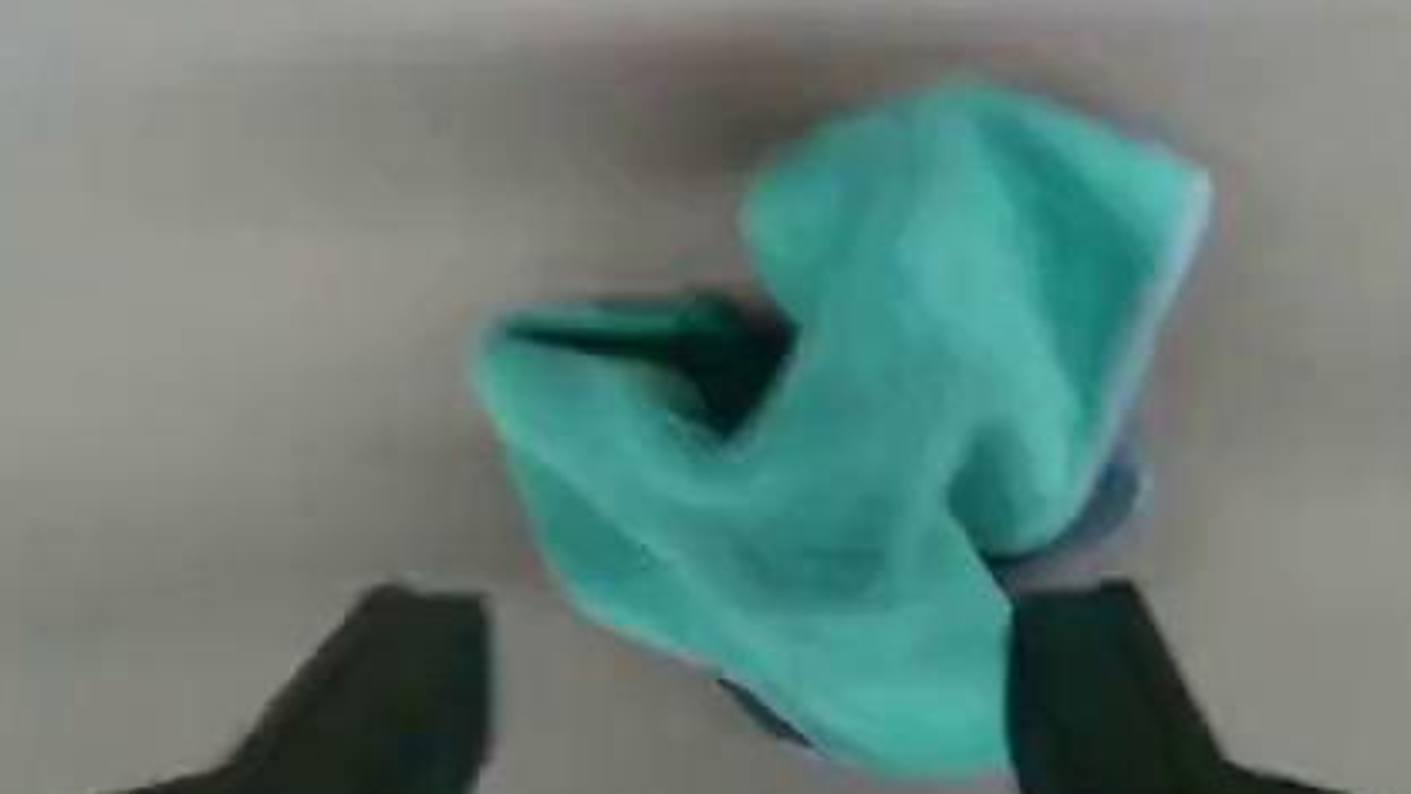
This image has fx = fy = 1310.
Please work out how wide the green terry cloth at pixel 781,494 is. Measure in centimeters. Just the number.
9.5

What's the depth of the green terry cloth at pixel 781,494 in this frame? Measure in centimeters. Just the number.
21.1

